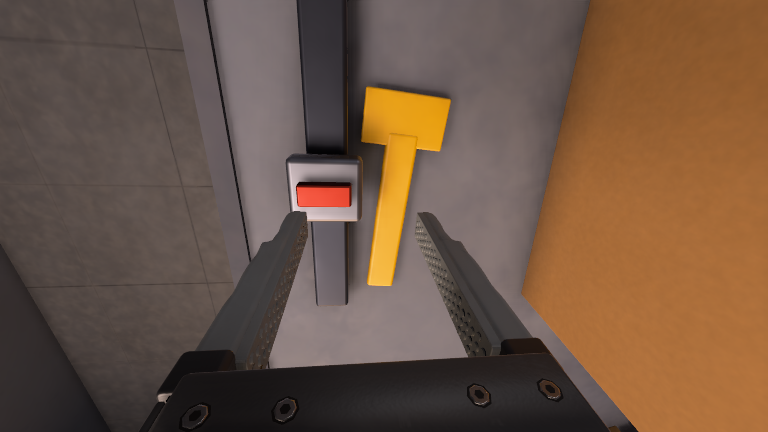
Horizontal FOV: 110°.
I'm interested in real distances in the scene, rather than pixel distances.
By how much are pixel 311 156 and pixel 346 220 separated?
59 mm

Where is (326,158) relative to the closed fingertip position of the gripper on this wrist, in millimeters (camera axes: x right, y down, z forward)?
(-31, -50, 42)

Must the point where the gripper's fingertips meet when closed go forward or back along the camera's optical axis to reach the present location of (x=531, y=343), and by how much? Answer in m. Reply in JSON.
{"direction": "back", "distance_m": 0.091}

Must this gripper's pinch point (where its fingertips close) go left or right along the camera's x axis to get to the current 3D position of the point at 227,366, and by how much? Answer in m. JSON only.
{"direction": "left", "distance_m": 0.025}

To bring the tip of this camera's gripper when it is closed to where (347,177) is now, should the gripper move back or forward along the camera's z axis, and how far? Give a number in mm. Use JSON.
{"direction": "forward", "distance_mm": 47}

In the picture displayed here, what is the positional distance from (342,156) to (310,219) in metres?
0.059

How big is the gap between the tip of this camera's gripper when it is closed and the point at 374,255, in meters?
0.127

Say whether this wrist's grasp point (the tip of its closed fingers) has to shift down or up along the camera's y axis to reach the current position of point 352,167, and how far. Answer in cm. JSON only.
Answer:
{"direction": "up", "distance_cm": 4.3}

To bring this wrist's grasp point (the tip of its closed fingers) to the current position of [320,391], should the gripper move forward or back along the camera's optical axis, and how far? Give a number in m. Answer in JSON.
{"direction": "back", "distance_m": 0.115}

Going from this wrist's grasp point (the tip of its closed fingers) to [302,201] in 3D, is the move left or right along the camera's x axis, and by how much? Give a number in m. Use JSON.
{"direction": "left", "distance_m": 0.050}

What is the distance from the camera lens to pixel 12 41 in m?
0.805

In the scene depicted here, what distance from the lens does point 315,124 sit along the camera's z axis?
0.219 m

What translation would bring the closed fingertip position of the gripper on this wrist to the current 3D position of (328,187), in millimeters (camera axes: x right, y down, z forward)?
(-29, -27, 38)

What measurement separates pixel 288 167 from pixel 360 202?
62 mm

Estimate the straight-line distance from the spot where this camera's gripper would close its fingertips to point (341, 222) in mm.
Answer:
92

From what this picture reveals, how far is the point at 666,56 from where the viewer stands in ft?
0.562

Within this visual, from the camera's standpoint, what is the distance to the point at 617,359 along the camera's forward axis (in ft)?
0.712

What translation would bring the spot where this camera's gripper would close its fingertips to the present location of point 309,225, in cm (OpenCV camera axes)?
(-6.4, 0.5, 11.1)

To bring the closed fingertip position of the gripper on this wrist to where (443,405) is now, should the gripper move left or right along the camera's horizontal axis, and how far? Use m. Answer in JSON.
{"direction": "right", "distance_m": 0.024}

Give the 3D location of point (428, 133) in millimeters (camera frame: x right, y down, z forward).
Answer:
(40, -75, 245)
